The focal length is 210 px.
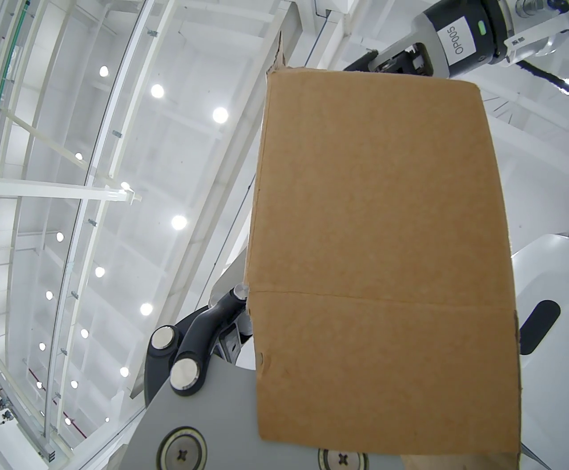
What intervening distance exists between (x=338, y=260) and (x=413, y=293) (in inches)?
0.87

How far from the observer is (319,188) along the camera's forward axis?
66 millimetres

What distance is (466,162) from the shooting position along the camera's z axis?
2.44 inches

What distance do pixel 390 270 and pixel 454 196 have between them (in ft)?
0.102

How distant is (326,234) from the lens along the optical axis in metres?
0.063

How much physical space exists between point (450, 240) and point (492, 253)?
0.50 inches

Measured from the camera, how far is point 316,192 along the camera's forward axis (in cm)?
6.6

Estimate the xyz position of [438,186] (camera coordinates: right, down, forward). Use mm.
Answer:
(51, -13, 62)

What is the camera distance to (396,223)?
0.200 feet

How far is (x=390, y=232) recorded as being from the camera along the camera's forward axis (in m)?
0.061

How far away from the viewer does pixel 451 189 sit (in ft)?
0.200

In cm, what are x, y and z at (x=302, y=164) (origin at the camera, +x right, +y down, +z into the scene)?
(1.0, -2.1, 6.9)

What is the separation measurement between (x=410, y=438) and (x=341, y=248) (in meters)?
0.050

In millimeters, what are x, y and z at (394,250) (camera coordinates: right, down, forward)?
(35, 6, 59)

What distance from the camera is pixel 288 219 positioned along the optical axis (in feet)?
0.213

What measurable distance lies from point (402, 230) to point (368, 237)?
0.033 feet

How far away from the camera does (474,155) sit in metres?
0.062
